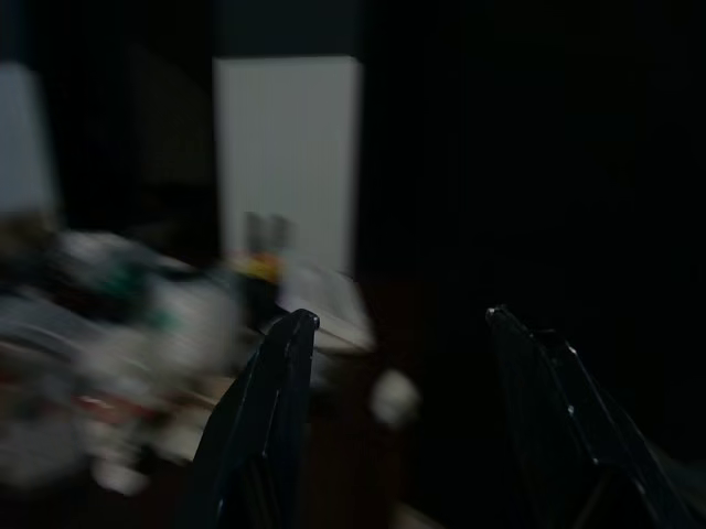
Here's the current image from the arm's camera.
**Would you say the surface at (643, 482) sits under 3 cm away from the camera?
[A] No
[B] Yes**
[A] No

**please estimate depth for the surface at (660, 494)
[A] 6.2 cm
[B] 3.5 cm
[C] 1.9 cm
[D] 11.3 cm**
[A] 6.2 cm

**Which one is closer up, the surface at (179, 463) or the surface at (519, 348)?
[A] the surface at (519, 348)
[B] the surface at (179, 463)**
[A] the surface at (519, 348)

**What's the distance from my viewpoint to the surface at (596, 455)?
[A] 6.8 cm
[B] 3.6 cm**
[A] 6.8 cm

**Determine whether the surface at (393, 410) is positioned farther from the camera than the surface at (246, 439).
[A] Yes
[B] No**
[A] Yes

